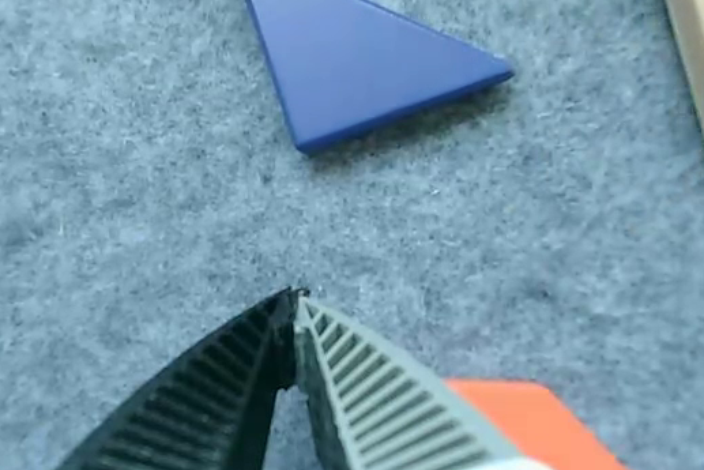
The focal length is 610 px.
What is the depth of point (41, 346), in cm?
13.9
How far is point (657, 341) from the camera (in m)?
0.12
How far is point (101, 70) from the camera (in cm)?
14.1
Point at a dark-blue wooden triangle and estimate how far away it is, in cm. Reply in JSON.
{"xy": [352, 72], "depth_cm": 12.4}
